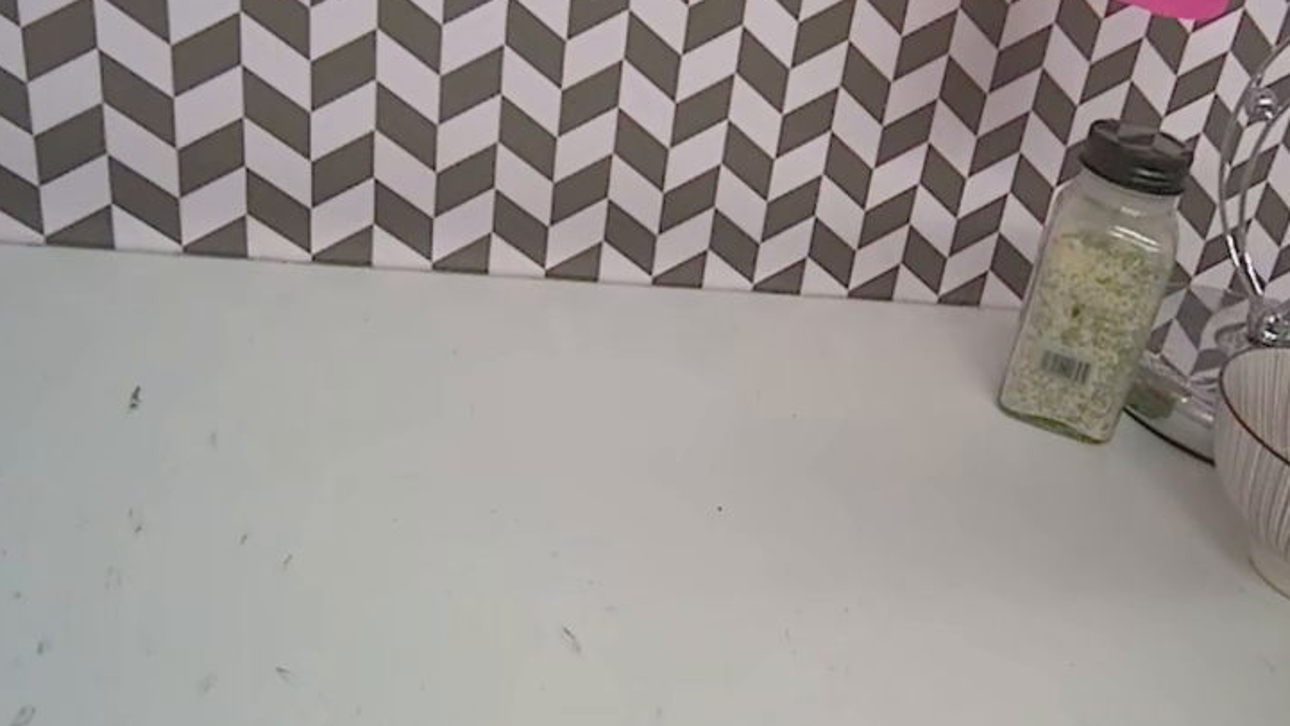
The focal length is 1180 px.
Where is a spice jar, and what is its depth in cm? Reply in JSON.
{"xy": [1111, 226], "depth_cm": 46.5}
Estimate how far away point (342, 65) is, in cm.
48.9
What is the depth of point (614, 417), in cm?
44.5
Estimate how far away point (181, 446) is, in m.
0.379
